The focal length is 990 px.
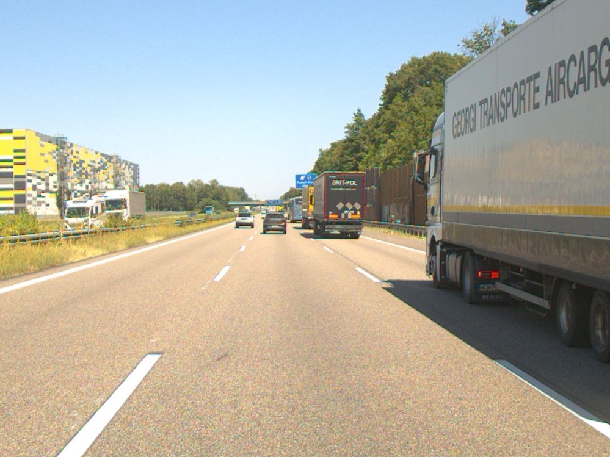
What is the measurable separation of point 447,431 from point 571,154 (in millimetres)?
5411

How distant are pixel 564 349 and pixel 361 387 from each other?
3.46 meters

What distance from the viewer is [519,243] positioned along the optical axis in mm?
13636

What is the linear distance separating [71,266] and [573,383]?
66.3 ft

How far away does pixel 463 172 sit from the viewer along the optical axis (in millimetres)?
17781

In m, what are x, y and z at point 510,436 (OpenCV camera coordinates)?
(1.40, 1.35, 6.76)

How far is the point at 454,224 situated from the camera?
19.0 m

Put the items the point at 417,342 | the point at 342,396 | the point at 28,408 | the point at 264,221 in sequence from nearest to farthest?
the point at 28,408
the point at 342,396
the point at 417,342
the point at 264,221

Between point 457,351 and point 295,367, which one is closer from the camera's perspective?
point 295,367

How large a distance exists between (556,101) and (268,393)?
18.9 feet

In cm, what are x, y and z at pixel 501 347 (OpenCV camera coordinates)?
(226, 130, 1135)

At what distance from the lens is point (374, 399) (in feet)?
26.6

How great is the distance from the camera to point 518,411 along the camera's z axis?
25.2ft

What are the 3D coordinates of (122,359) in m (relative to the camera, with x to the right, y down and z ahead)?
(-1.86, 1.28, 10.08)

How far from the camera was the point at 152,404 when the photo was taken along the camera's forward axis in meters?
7.89

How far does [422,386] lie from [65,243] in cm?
2754

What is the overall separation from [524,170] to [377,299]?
15.1 ft

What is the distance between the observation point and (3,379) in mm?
8870

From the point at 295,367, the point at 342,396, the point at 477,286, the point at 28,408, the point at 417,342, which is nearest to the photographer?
the point at 28,408

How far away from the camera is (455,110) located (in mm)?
18297

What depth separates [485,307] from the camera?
15.9 metres

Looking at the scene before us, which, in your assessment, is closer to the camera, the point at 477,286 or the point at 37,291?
the point at 477,286

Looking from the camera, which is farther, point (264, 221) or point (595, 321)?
point (264, 221)
